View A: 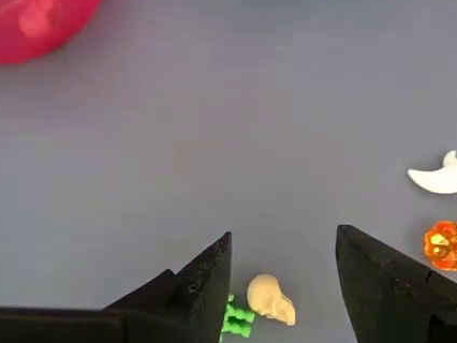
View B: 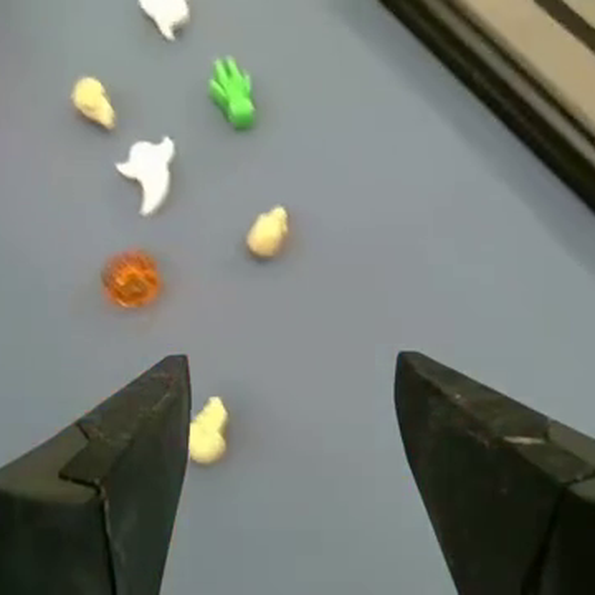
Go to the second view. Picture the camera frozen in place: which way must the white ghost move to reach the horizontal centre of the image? right
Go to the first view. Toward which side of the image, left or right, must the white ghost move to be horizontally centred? left
